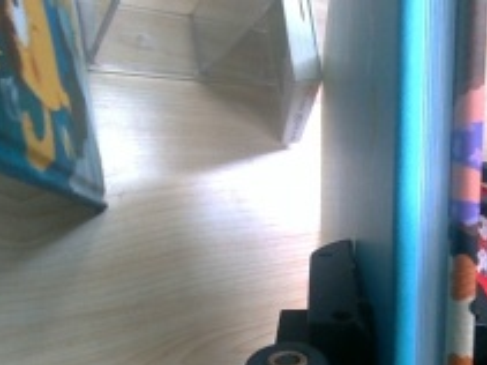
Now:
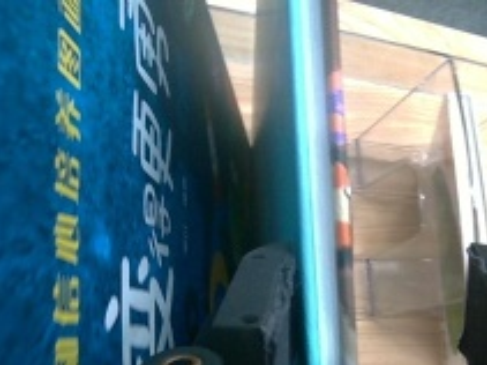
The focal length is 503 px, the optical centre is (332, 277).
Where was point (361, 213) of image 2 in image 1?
out of view
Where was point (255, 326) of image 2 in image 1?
on the gripper
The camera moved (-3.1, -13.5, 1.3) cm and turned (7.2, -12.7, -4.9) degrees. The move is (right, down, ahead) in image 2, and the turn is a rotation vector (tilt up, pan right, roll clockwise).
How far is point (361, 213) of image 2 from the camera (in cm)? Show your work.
Match in image 1: out of view, so can't triangulate
Depth ≈ 40.0 cm
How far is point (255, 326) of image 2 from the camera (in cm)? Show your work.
Match in image 1: it moves with the camera, so can't triangulate
Depth ≈ 7.5 cm
